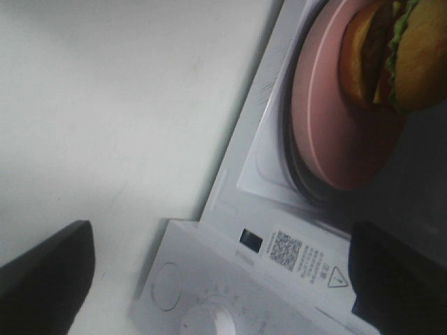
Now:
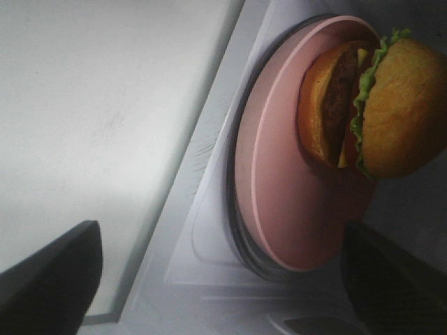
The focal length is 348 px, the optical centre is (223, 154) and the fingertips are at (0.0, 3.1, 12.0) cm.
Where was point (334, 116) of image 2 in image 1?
[372, 58]
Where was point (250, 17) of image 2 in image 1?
out of view
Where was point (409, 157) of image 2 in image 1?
[433, 88]
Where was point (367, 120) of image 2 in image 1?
[400, 57]
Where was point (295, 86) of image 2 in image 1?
[339, 38]
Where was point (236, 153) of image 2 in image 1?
[294, 85]
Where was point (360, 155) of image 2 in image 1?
[392, 90]
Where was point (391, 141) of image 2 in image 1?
[419, 74]
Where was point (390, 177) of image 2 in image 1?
[416, 108]
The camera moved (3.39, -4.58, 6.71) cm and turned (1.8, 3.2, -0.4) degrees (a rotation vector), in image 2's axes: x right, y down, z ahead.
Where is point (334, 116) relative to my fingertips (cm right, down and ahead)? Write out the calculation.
Same point in image 1: (372, 58)
Lens distortion: small
Corrected for the turn = (372, 58) rotated by (-1.8, -3.2, 0.4) degrees = (349, 73)
Disparity in y = 73 - 116 = -43 px
Pixels from centre = 73 - 154 = -81 px
Depth = (focal length × move down - pixels from centre × move ahead) / disparity = (348 × (-4.58) - (-81) × 6.71) / (-43) = (-1593.84 - (-543.51)) / (-43) = -1050.33 / (-43) = 24.4 cm
Right of the camera = (x - centre x) × depth / focal length = (334 - 223) × 24.4 / 348 = 7.8 cm
Down from the camera = (y - centre y) × depth / focal length = (116 - 154) × 24.4 / 348 = -2.7 cm
Offset = (right, down, depth) - fingertips = (7.8, -2.7, 24.4) - (0.0, 3.1, 12.0) = (7.8, -5.8, 12.4) cm
Would the fingertips close on that exact spot? no
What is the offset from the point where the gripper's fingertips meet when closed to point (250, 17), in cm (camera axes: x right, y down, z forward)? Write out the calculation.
Same point in image 1: out of view, so can't triangulate
Depth by eye ≈ 25.5 cm
Right of the camera ≈ 1.9 cm
Down from the camera ≈ -9.9 cm
Offset = (right, down, depth) - fingertips = (1.9, -9.9, 25.5) - (0.0, 3.1, 12.0) = (1.9, -13.0, 13.5) cm
Would the fingertips close on that exact spot? no
